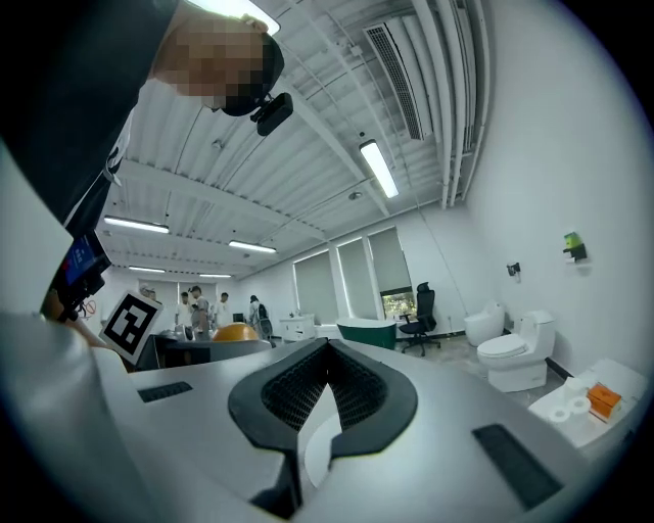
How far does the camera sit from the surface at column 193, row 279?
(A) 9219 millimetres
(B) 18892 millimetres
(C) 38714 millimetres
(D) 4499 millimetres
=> D
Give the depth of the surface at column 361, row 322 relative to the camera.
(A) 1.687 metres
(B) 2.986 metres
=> B
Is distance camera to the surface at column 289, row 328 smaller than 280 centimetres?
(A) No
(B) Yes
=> A
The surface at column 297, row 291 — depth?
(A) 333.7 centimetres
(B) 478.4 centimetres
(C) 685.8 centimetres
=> B
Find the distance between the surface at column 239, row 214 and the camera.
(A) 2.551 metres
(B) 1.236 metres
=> A
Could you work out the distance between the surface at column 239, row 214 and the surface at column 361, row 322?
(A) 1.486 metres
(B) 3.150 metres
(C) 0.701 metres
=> B
